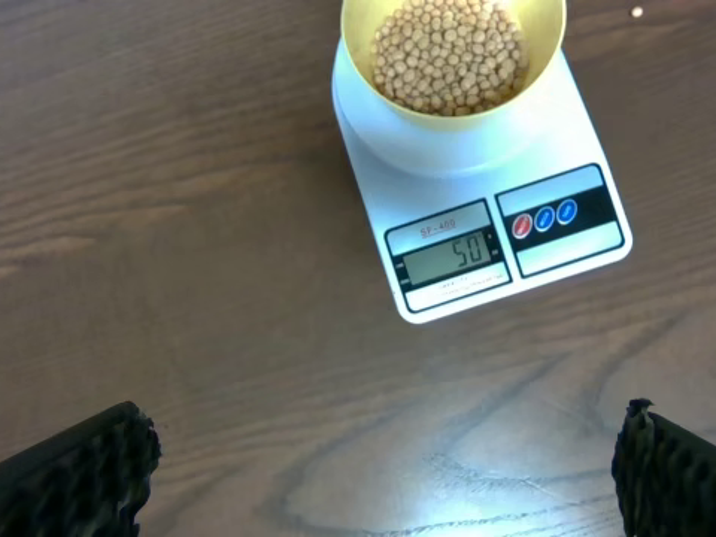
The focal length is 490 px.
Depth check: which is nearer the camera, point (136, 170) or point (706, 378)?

point (706, 378)

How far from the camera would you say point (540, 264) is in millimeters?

294 millimetres

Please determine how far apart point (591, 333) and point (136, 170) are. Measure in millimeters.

337 millimetres

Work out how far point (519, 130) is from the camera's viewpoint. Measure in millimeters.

288 millimetres

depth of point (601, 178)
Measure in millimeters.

290 millimetres

